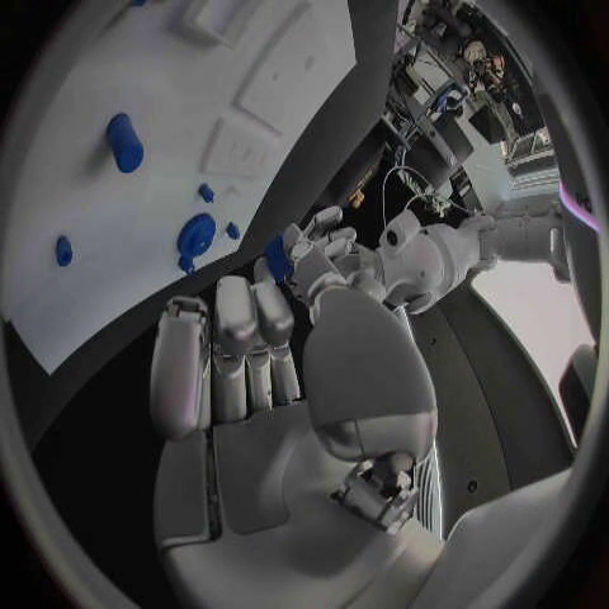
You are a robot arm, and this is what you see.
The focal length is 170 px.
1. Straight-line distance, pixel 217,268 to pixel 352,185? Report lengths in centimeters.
125.2 cm
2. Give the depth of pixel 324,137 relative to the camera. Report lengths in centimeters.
30.1 cm
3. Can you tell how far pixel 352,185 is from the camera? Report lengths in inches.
47.6 in
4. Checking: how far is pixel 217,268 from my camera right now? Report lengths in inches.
14.5 in
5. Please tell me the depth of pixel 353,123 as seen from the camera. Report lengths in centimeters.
33.6 cm
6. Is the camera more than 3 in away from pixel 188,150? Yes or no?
Yes
